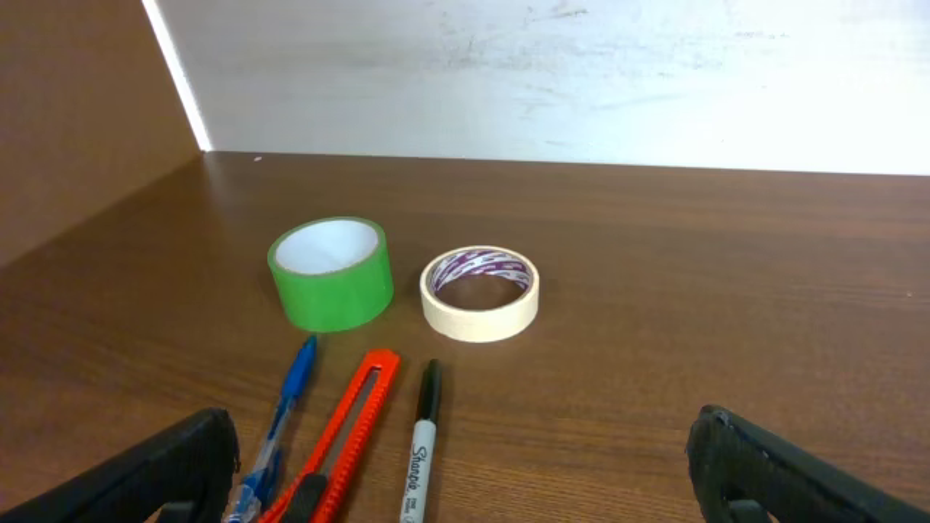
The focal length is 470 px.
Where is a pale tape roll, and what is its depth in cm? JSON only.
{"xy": [470, 326], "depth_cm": 32.9}
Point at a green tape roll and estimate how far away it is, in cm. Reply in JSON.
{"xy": [327, 256], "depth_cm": 39.4}
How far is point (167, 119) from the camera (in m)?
0.643
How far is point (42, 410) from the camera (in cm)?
30.3
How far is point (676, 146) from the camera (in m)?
0.558
